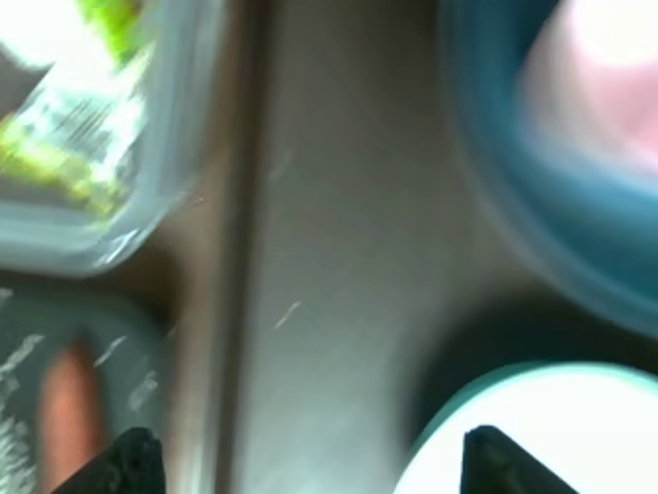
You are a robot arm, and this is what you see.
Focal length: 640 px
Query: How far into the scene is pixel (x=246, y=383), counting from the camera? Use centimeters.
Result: ~26.5 centimeters
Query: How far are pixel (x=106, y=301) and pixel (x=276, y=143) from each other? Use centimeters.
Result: ~9.7 centimeters
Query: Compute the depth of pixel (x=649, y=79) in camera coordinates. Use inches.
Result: ~6.6 inches
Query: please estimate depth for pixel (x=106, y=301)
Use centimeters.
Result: ~26.3 centimeters
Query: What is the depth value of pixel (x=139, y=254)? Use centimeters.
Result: ~26.1 centimeters
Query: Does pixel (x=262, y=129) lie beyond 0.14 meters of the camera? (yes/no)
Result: Yes
